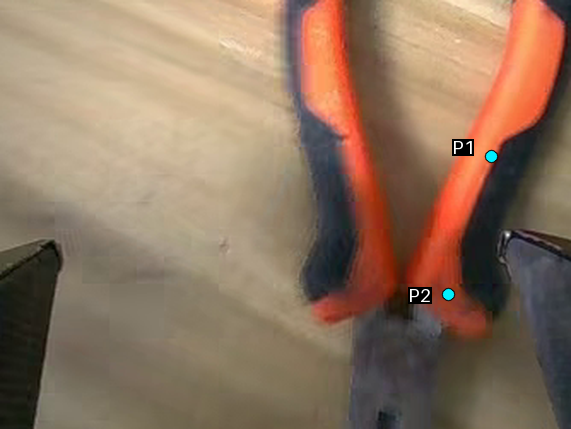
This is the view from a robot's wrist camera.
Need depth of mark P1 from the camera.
5.4 inches.
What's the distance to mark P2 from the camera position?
5.3 inches.
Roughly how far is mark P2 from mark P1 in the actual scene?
1.1 inches.
